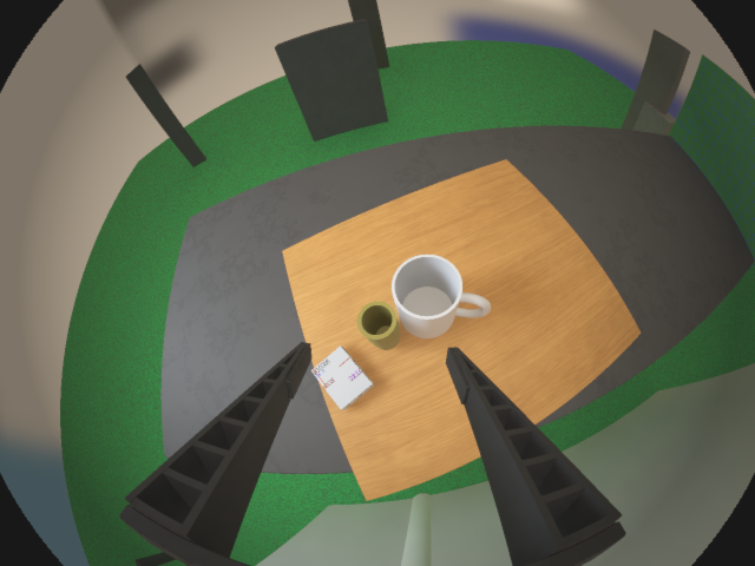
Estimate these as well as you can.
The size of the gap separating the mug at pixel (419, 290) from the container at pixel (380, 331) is 0.5 cm.
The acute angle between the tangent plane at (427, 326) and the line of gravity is 0 degrees.
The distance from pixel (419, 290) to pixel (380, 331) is 7.3 cm.
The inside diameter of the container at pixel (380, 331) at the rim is 3.2 cm.
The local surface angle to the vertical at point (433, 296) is 90 degrees.
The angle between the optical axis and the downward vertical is 28 degrees.
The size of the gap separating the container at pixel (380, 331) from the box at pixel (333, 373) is 3.1 cm.
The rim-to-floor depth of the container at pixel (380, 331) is 6.8 cm.
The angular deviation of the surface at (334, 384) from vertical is 90 degrees.
